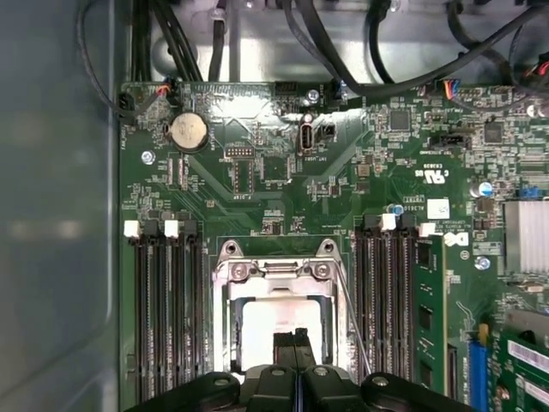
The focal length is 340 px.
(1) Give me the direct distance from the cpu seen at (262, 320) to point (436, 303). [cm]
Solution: Roughly 9.1 cm in a straight line.
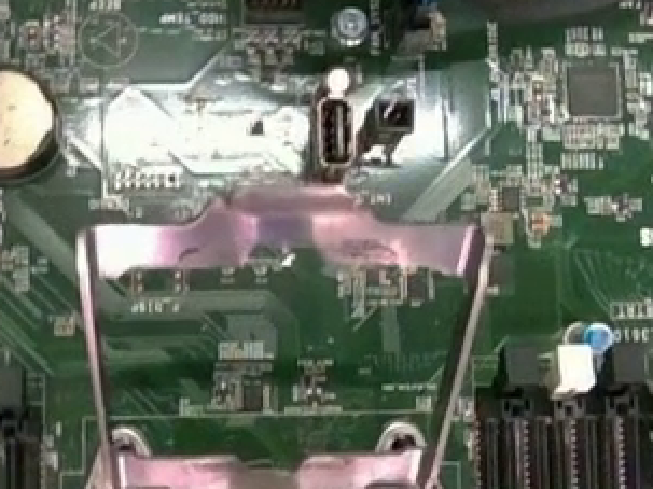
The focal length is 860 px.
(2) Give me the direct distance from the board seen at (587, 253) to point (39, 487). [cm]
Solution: Roughly 12.2 cm in a straight line.
